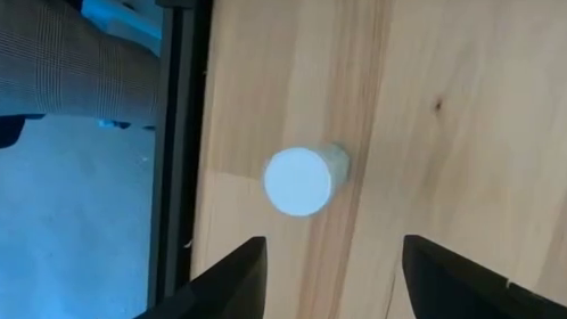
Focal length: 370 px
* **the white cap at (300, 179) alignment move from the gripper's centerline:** Left by 0.014 metres, up by 0.010 metres
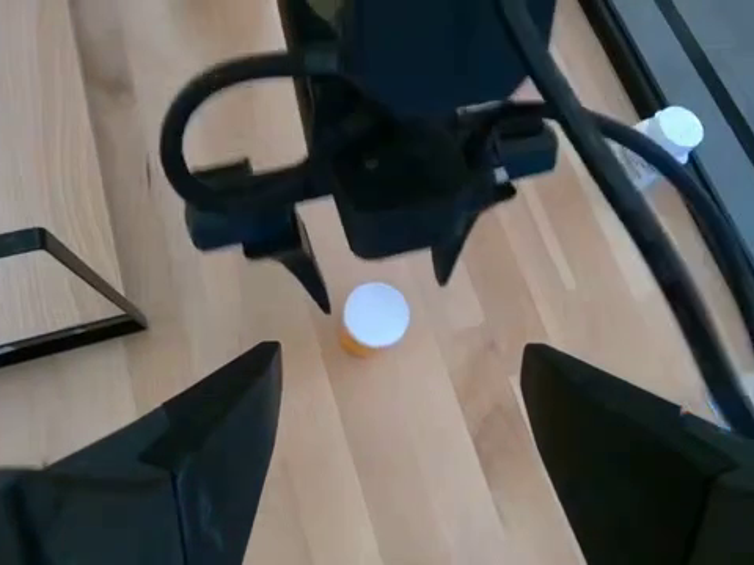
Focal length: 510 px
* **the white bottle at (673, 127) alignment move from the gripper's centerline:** Right by 0.260 metres, up by 0.023 metres
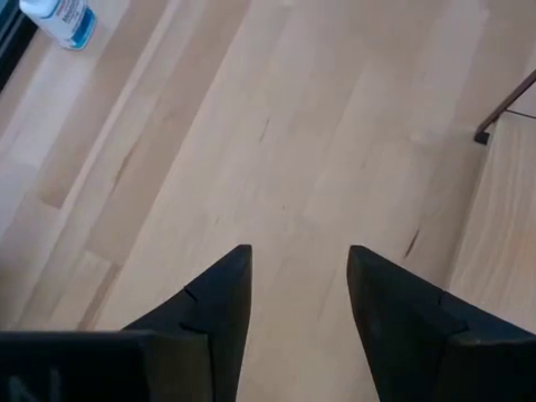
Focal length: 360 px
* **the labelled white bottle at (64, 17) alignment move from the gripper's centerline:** Left by 0.227 metres, up by 0.113 metres
